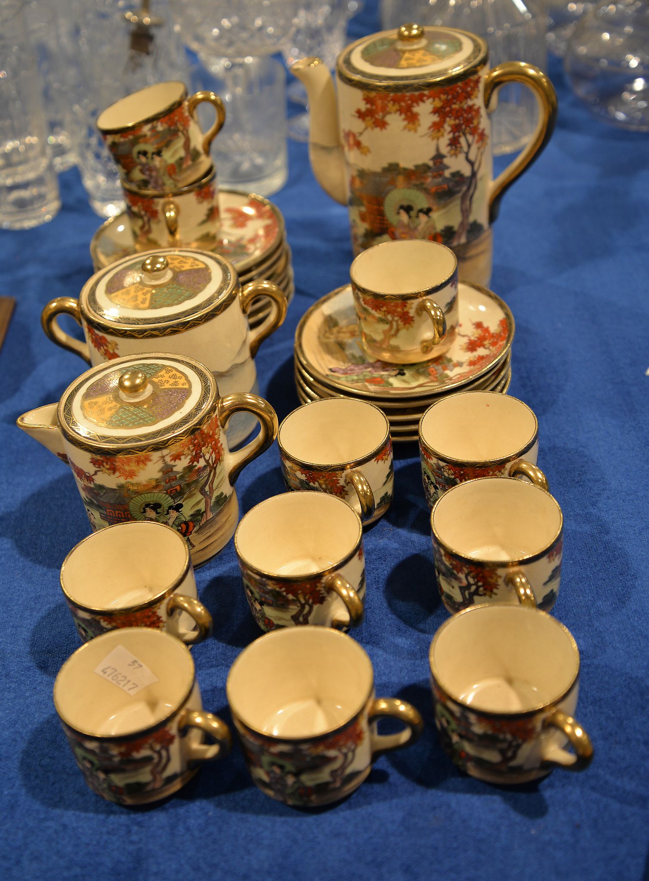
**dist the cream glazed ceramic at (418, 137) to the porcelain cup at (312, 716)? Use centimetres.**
32.1 cm

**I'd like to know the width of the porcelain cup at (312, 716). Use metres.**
0.066 m

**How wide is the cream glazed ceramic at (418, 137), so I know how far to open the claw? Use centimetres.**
14.8 cm

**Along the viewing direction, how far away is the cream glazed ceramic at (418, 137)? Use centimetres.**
72.9 cm

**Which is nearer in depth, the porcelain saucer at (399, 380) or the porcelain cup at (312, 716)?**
the porcelain cup

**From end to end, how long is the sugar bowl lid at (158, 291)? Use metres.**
0.081 m

